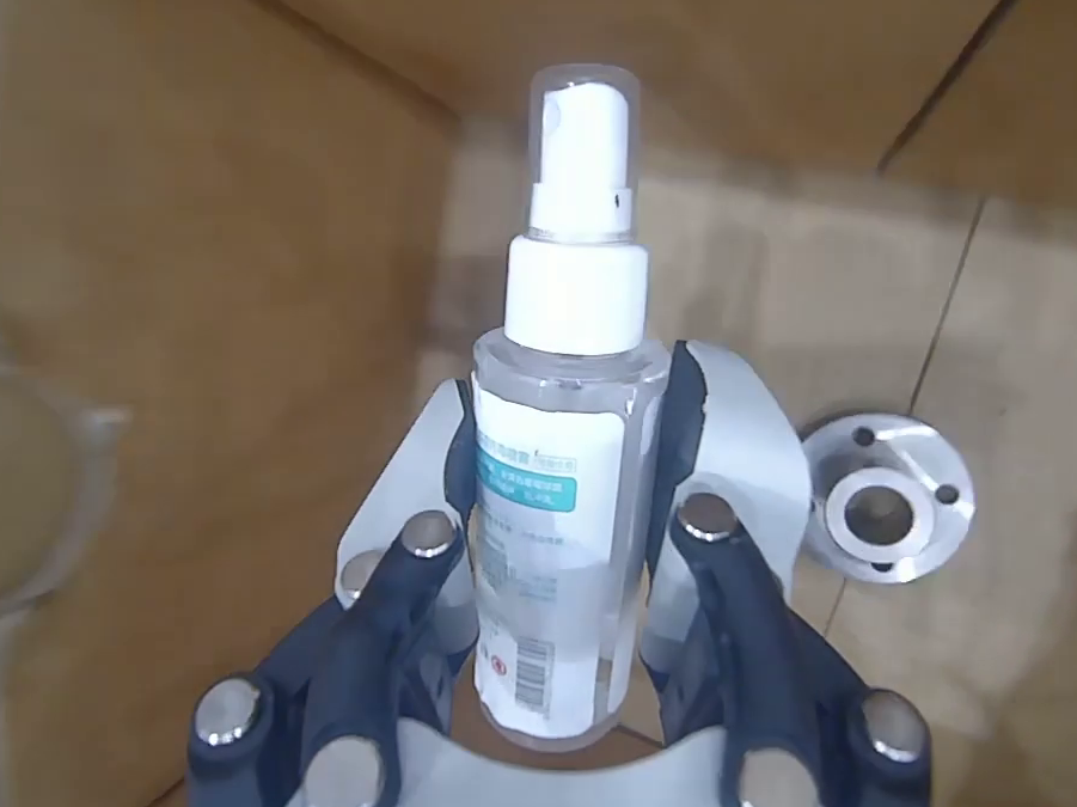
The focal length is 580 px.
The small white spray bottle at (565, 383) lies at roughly 9.8cm from the camera.
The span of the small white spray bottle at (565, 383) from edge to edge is 3.4cm.
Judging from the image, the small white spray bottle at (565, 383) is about 13.7cm long.
